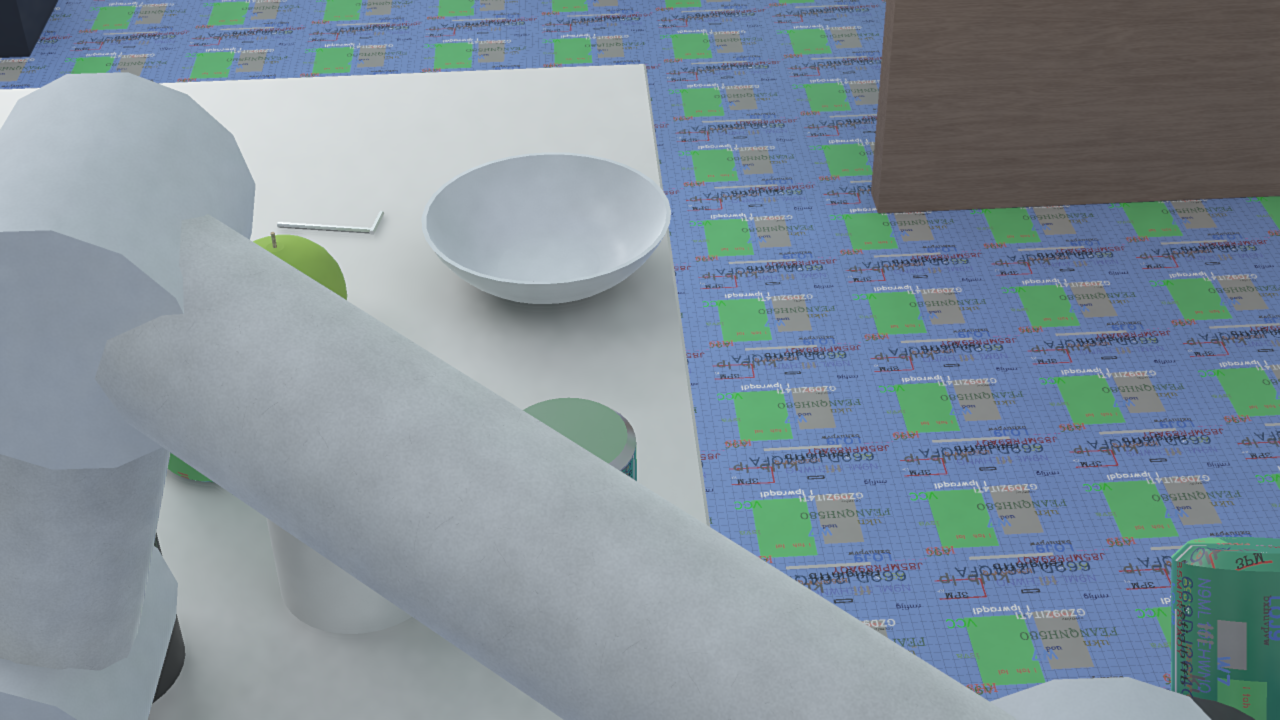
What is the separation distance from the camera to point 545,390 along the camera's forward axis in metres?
1.014

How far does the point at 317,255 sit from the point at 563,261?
17.7 centimetres

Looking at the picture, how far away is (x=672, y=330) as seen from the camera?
1.062 meters

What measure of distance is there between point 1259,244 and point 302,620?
7.226ft

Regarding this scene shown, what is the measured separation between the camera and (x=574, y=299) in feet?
3.483

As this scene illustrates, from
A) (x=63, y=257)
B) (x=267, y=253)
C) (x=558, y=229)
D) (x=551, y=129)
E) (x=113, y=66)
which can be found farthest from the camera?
(x=113, y=66)

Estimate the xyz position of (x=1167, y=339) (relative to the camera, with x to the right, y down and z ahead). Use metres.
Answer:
(0.785, -0.030, 2.495)

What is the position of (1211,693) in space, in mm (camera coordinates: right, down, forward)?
(218, 127, 639)

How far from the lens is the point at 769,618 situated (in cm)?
43.4

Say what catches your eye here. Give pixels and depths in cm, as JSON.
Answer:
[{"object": "bowl", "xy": [546, 225], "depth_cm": 115.3}]

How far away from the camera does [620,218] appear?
113.9cm

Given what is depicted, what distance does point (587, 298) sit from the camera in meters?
1.092

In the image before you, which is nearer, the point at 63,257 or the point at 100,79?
the point at 63,257

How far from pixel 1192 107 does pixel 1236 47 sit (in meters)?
0.115

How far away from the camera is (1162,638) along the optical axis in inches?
79.14

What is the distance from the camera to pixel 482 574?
17.51 inches

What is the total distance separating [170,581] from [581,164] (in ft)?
1.841

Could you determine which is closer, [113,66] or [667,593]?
[667,593]
